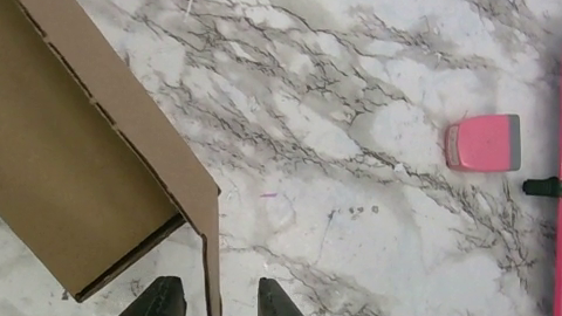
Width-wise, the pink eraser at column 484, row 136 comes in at 5.6 cm.
